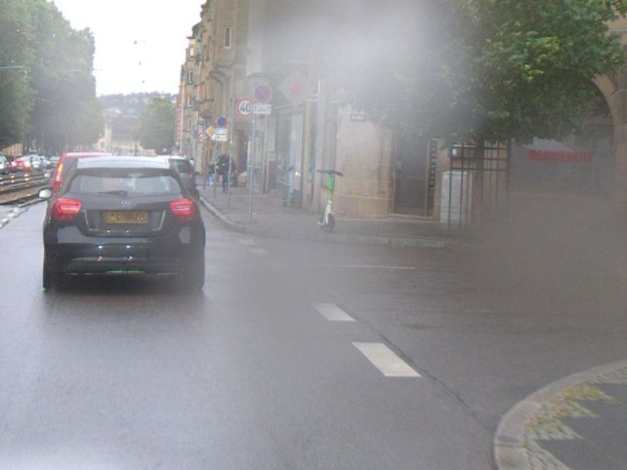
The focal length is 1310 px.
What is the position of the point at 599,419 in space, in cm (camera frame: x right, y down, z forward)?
(154, 94, 736)

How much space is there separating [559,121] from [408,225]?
17.0ft

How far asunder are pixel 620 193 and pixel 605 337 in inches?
693

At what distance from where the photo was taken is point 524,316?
475 inches

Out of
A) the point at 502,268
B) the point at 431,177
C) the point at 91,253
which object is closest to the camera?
the point at 91,253

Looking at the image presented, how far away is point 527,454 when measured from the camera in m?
6.55

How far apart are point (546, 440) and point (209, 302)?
673 centimetres

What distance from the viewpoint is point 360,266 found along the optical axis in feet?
57.8

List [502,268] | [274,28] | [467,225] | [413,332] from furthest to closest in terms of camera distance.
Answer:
[274,28], [467,225], [502,268], [413,332]

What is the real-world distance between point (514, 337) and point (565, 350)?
0.78 metres

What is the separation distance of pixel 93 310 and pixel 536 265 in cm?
742

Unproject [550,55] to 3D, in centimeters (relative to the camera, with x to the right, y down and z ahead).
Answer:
(396, -287, 2229)

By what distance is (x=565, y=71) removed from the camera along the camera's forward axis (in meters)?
23.6

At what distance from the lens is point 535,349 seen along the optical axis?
1010 cm

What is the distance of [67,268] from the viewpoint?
13.4 metres

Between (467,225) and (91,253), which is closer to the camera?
(91,253)

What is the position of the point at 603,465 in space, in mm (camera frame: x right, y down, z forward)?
(1333, 1012, 6327)

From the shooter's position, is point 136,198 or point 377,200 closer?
point 136,198

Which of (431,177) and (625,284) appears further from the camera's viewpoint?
(431,177)

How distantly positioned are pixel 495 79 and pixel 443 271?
6521 millimetres

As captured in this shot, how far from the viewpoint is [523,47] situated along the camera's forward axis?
22.6 meters

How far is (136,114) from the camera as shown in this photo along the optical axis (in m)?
13.6

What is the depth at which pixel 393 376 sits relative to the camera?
29.0 ft
